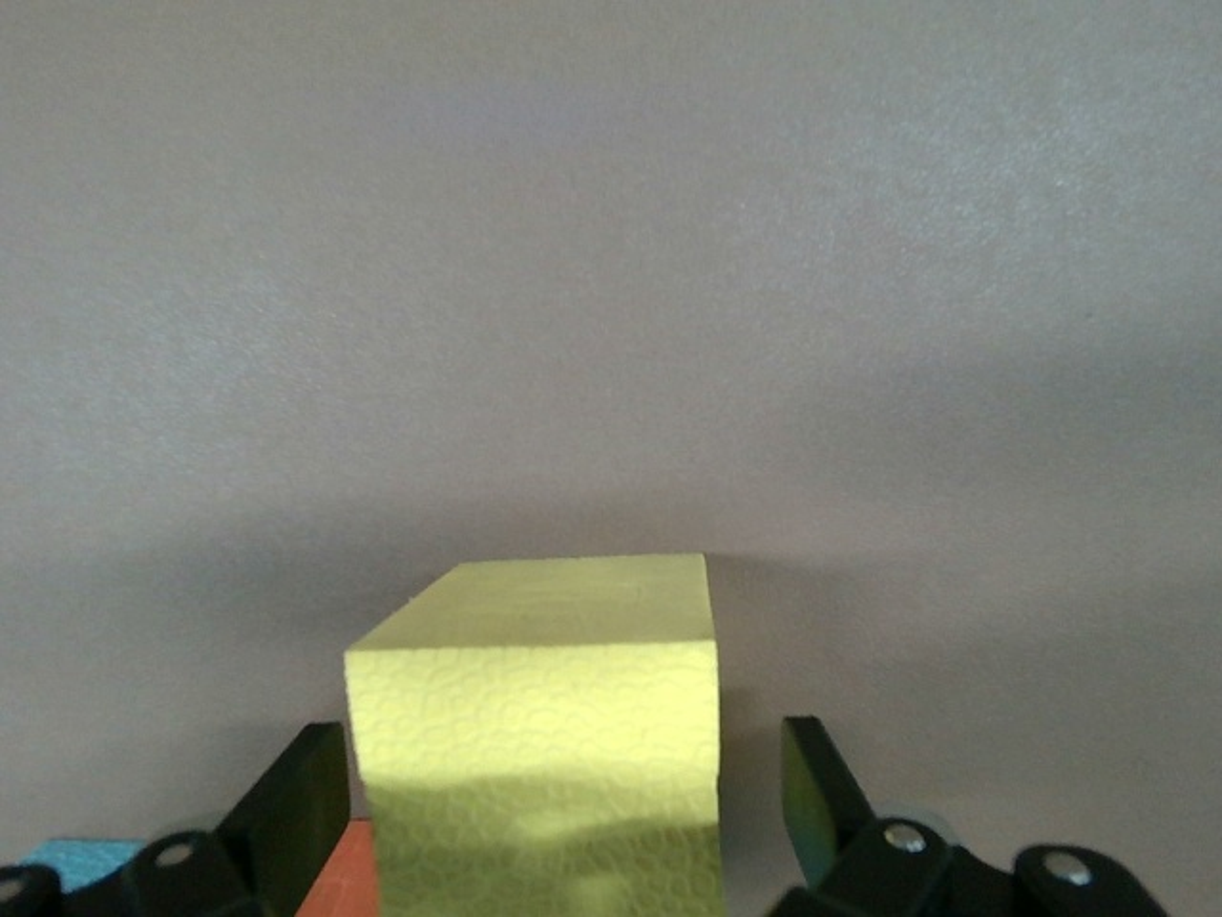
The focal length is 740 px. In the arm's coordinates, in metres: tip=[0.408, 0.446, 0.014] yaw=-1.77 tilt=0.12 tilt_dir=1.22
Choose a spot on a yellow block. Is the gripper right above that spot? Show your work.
Yellow block: at (545, 734)
Where the gripper would land: (566, 730)
Error right in the picture ≈ 0.005 m (measured parallel to the ground, though from here the point appears left of the landing spot)
Error up in the picture ≈ 0.022 m
Picture right, in the arm's axes = (cos(yaw), sin(yaw)) = (cos(-1.77), sin(-1.77)) = (-0.198, -0.980)
Picture up, in the arm's axes = (-sin(yaw), cos(yaw)) = (0.980, -0.198)
Move = error right × picture right + error up × picture up = 0.005 × (-0.198, -0.980) + 0.022 × (0.980, -0.198) = (0.021, -0.009) m
Goal = tip + move = (0.408, 0.446) + (0.021, -0.009) = (0.429, 0.437) m
Distance to move = √(0.021² + (-0.009)²) = 0.023 m
Lined up (within 0.02 m)? 0.023 ≥ 0.02, so no
